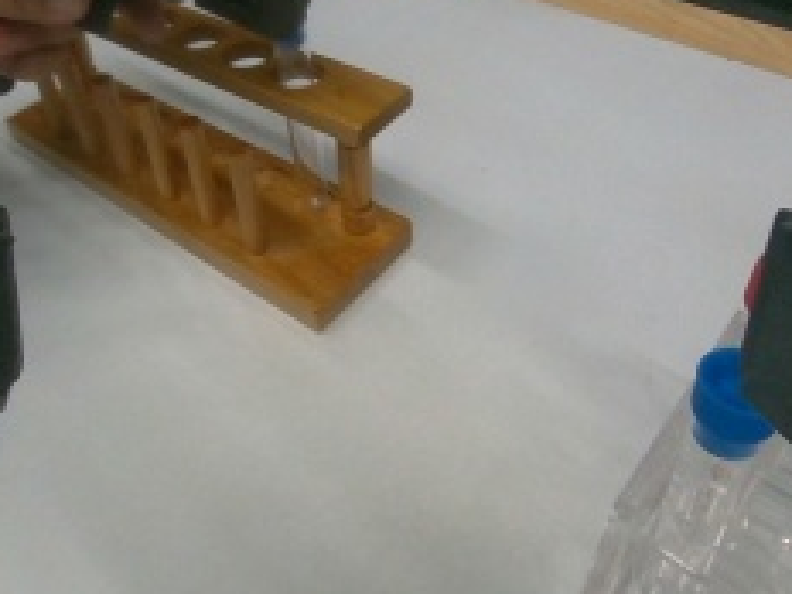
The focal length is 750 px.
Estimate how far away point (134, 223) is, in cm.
37.6
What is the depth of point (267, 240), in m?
0.34
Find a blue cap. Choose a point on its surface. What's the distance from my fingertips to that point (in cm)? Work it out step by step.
Where the fingertips would meet: at (361, 237), depth ≈ 11.2 cm
Blue cap: at (732, 428), depth ≈ 14.5 cm
Forward = object depth − fingertip depth = 14.5 − 11.2 = 3.3 cm
Right of the fingertips ≈ 7.6 cm
Down from the fingertips ≈ 4.0 cm
Distance = √(forward² + right² + down²) = √(3.3² + 7.6² + 4.0²) = 9.2 cm
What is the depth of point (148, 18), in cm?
32.5
